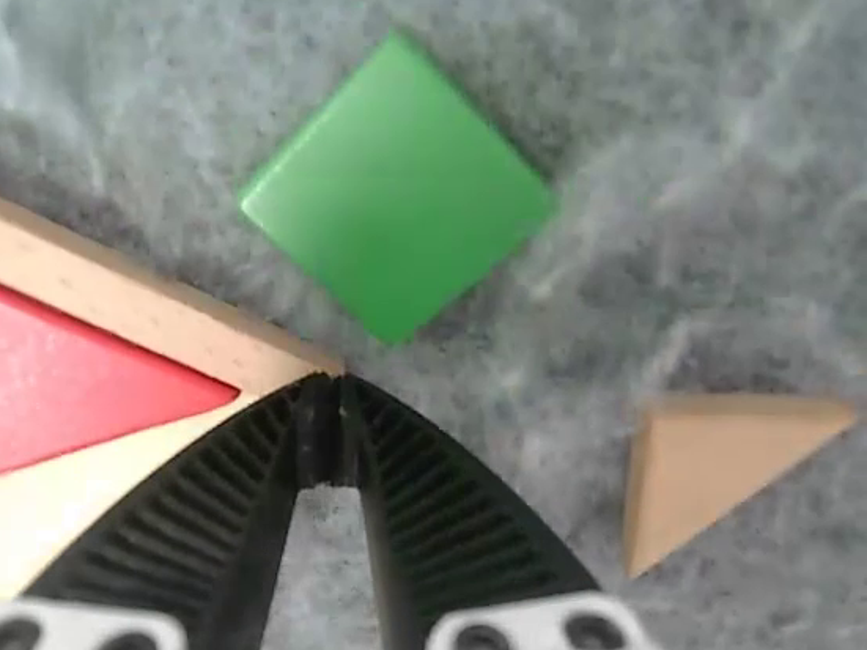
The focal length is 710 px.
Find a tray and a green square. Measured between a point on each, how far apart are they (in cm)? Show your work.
Tray: at (63, 271), depth ≈ 11.3 cm
Green square: at (400, 208), depth ≈ 10.6 cm
Offset in the image plane ≈ 5.4 cm
Depth offset = 11.3 - 10.6 = 0.7 cm
Total distance = √(offset in the image plane² + depth offset²) = √(5.4² + 0.7²) = 5.4 cm
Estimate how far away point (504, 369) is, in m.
0.125
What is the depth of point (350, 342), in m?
0.124
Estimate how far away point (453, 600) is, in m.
0.080
